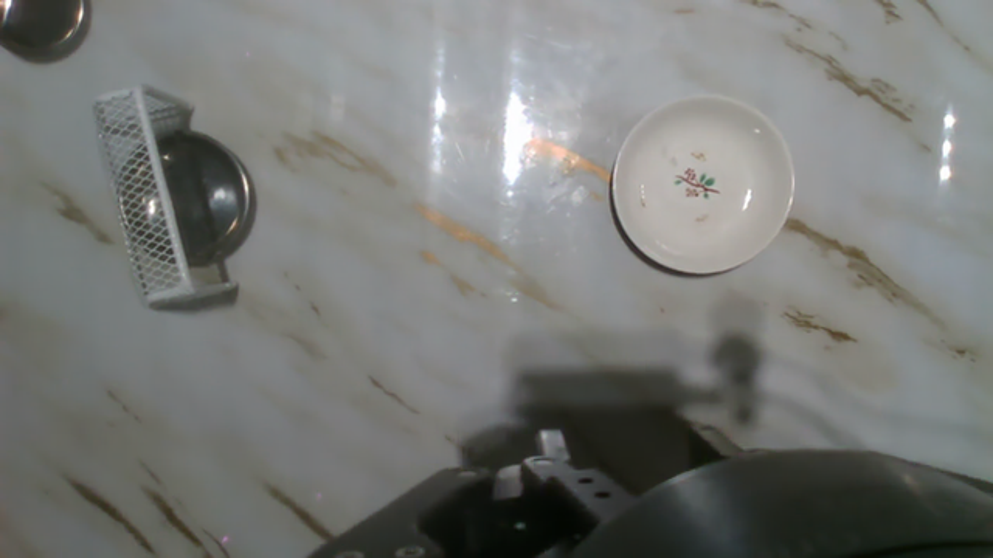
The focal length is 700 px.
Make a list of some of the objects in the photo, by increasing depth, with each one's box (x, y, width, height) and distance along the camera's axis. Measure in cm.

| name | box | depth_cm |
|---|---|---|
| white metal mesh basket | [95, 85, 142, 223] | 36.5 |
| white bowl | [611, 96, 183, 178] | 41.4 |
| shiny metal bowl | [158, 132, 96, 135] | 42.4 |

